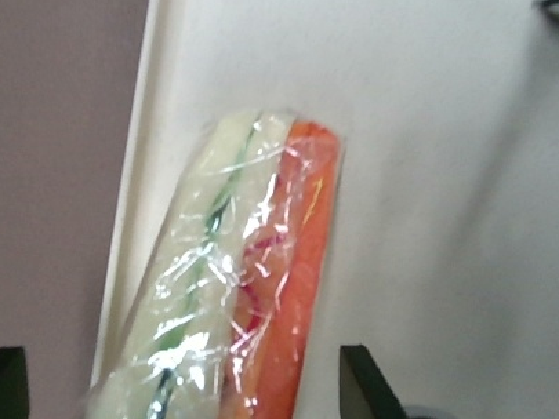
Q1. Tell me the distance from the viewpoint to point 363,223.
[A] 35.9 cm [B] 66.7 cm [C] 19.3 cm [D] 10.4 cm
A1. [C] 19.3 cm

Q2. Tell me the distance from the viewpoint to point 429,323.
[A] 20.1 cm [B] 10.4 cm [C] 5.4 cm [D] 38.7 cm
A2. [A] 20.1 cm

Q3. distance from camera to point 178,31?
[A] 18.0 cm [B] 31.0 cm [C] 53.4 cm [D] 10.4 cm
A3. [A] 18.0 cm

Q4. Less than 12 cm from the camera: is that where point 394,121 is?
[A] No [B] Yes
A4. [A] No

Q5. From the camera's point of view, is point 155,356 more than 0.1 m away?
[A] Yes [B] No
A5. [A] Yes

